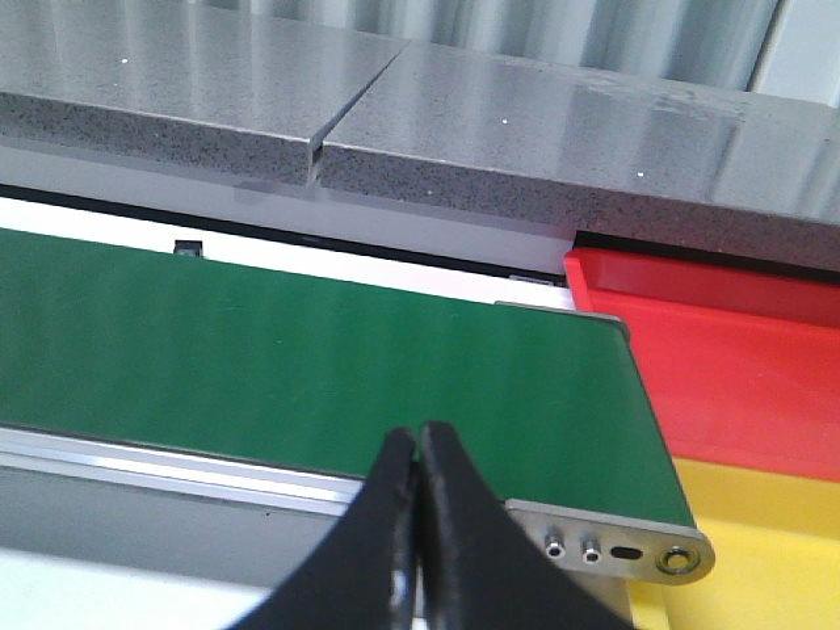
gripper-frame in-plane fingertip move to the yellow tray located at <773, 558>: right: 17.3 centimetres, then down: 16.3 centimetres
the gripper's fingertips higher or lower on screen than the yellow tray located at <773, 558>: higher
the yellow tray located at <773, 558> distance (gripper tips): 28.8 centimetres
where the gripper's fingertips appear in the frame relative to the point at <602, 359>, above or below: below
